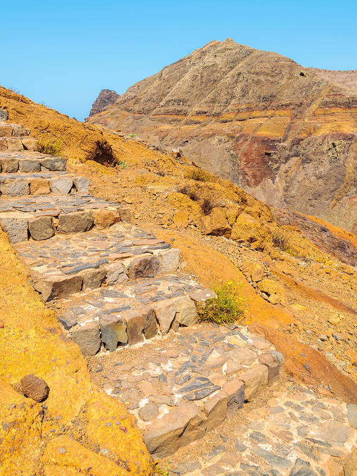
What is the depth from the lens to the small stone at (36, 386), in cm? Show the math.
Edges: (20, 380), (48, 394)
Real size across the view: about 22.9 cm
Apparent size = sqrt((48 - 20)^2 + (394 - 380)^2) = 31 px
Focal length: about 350 px
Depth = focal length * real size / apparent size = 350 * 22.9 / 31 = 258.5 cm
